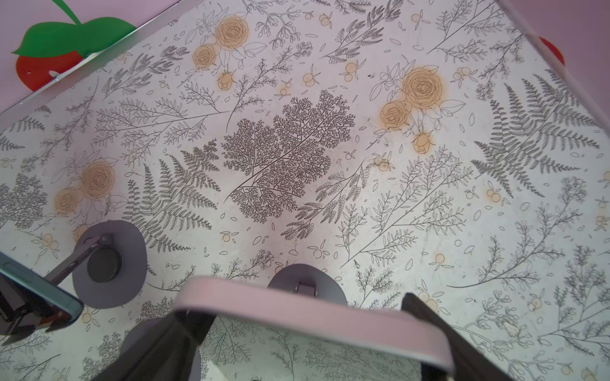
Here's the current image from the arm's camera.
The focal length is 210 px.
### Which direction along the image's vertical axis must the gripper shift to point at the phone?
Down

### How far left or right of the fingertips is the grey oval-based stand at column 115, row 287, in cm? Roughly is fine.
Left: 19 cm

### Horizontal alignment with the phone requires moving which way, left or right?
Left

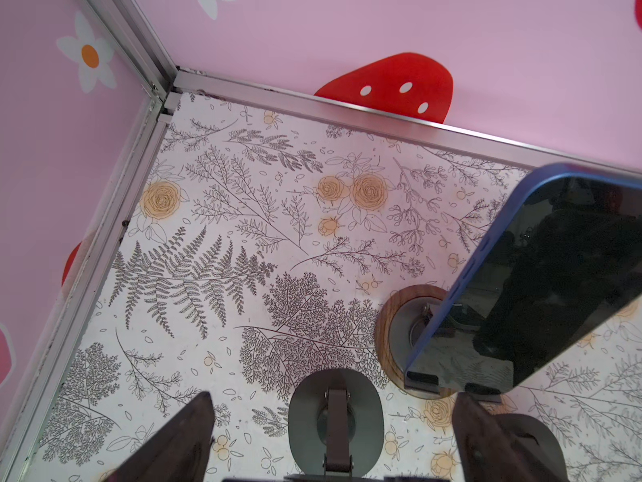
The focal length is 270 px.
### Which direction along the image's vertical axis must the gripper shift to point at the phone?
Up

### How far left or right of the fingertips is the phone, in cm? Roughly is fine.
Right: 9 cm

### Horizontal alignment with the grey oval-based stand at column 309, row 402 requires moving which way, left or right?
Left

